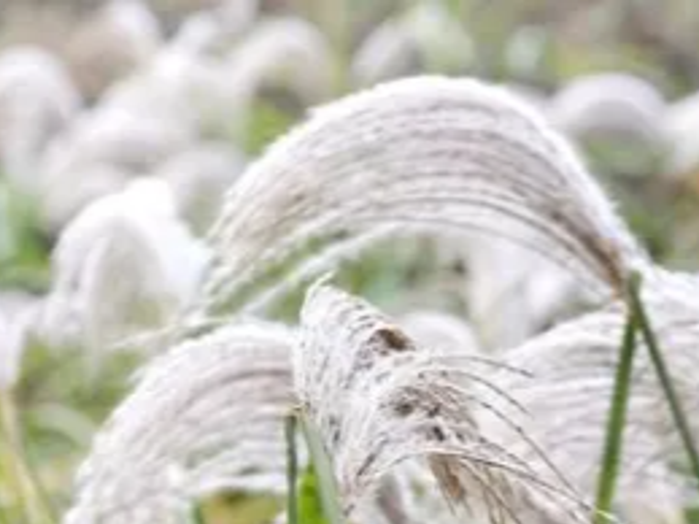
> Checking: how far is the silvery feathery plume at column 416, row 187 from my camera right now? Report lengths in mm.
2403 mm
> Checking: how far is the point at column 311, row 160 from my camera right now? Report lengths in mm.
2337 mm
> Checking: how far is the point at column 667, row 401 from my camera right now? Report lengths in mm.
2672 mm
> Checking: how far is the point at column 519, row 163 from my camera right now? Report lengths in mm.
2425 mm
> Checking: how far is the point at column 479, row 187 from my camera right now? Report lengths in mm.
2425 mm
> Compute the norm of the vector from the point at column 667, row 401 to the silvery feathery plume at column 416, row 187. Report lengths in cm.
34 cm
